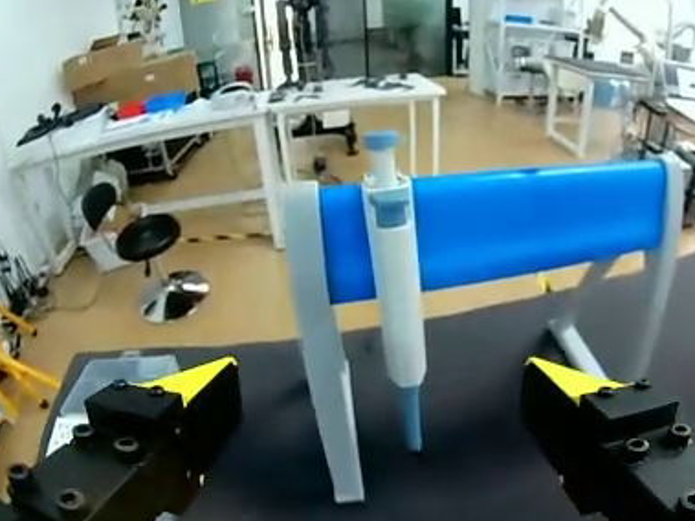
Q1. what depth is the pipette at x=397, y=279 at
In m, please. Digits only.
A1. 0.20

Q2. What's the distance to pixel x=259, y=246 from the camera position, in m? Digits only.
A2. 2.07

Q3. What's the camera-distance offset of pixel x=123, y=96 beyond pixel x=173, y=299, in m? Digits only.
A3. 0.71

